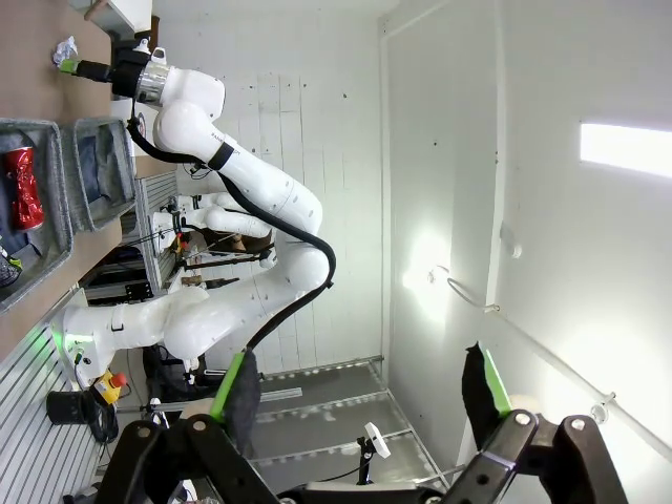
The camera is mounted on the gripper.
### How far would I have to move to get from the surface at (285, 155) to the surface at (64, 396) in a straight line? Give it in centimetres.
310 cm

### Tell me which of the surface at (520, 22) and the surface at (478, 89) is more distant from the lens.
The surface at (478, 89)

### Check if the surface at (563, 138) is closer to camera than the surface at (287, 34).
Yes

